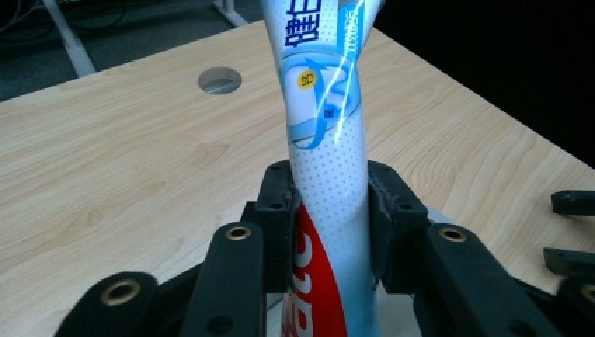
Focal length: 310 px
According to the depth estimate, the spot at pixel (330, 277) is 8.5 centimetres from the camera.
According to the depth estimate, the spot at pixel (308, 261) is 8.6 centimetres from the camera.
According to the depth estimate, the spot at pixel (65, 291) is 20.9 centimetres from the camera.
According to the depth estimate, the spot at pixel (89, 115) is 30.2 centimetres from the camera.
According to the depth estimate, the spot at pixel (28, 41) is 134.9 centimetres from the camera.
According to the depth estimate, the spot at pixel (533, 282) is 24.2 centimetres from the camera.
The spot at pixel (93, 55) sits 132.8 centimetres from the camera.
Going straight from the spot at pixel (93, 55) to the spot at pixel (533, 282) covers 164.7 centimetres.
